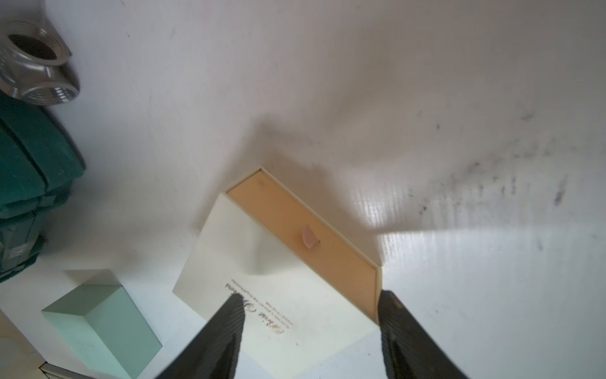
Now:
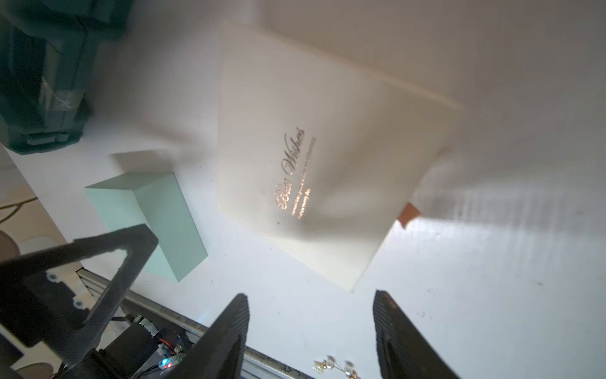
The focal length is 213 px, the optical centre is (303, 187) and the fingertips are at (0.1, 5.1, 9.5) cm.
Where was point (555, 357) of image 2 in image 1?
out of view
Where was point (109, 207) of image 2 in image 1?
[66, 326]
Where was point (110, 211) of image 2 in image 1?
[67, 329]
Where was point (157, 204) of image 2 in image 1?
[109, 317]
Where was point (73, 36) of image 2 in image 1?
[24, 221]
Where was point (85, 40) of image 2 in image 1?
[34, 218]
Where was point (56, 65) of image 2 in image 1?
[11, 237]
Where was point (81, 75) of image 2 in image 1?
[32, 234]
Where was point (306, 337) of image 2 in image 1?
out of view
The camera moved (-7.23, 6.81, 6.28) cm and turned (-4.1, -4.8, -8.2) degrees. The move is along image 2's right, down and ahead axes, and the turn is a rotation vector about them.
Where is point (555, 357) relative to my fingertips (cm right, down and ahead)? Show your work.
Same point in image 1: out of view, so can't triangulate
Depth by eye ≈ 11.2 cm
Right of the camera ≈ 13.3 cm
Down from the camera ≈ 8.4 cm
Offset = (right, down, depth) - fingertips = (13.3, 8.4, 11.2) - (0.1, 5.1, 9.5) = (13.2, 3.3, 1.7) cm
Between the fingers? no
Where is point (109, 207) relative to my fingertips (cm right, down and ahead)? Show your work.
Same point in image 1: (66, 326)
Lens distortion: small, but non-square pixels can throw off triangulation
Depth by eye ≈ 20.2 cm
Right of the camera = (x - centre x) * depth / focal length = (109 - 303) * 20.2 / 213 = -18.4 cm
Down from the camera = (y - centre y) * depth / focal length = (207 - 187) * 20.2 / 213 = 1.9 cm
Offset = (right, down, depth) - fingertips = (-18.4, 1.9, 20.2) - (0.1, 5.1, 9.5) = (-18.5, -3.2, 10.7) cm
Between the fingers? no
